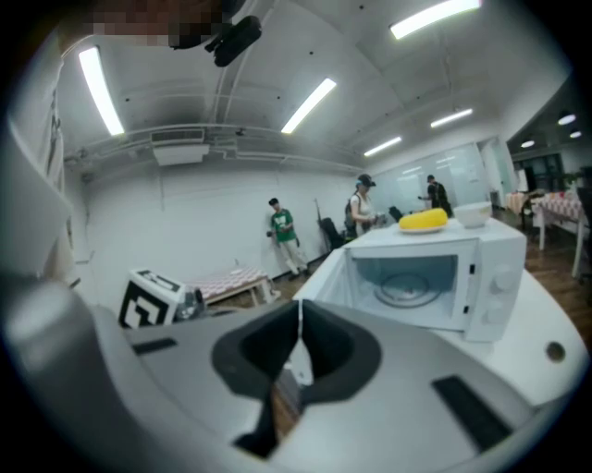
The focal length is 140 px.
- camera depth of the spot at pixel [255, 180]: 3.2 metres
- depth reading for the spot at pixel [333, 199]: 4.6 metres
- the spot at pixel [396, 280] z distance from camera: 0.5 metres
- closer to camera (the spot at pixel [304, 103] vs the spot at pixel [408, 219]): The spot at pixel [408, 219]
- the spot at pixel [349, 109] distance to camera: 2.8 metres
